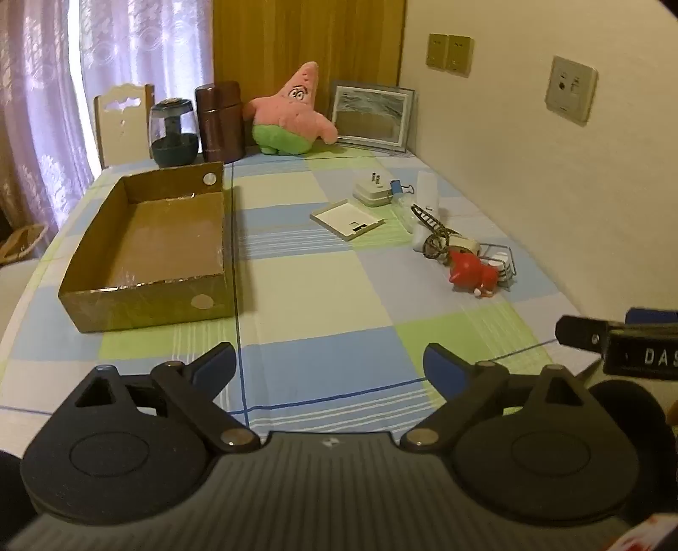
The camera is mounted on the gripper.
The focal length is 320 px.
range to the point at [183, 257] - 41.8 centimetres
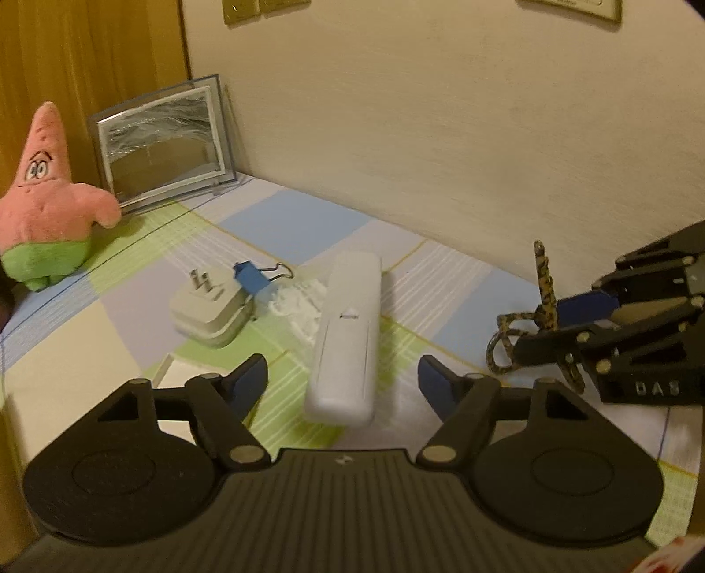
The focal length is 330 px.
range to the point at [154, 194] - 41.9 centimetres
